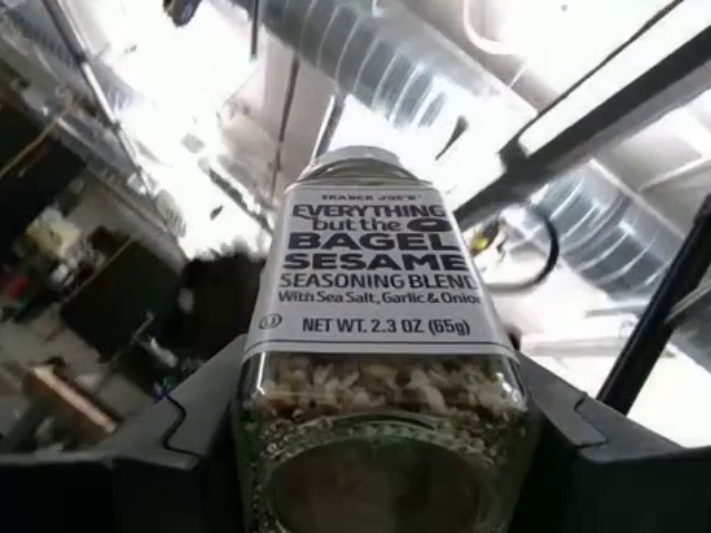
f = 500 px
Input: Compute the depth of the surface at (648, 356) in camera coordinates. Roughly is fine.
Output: Roughly 74 centimeters from the viewpoint.
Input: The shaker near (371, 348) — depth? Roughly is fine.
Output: 8 centimeters from the camera.
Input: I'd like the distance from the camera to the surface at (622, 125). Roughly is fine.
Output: Its depth is about 139 centimeters.
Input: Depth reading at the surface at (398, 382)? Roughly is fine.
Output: It's roughly 7 centimeters from the lens.
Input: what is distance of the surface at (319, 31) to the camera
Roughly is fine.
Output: It's about 226 centimeters away.
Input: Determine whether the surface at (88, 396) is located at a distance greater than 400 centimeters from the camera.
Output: No
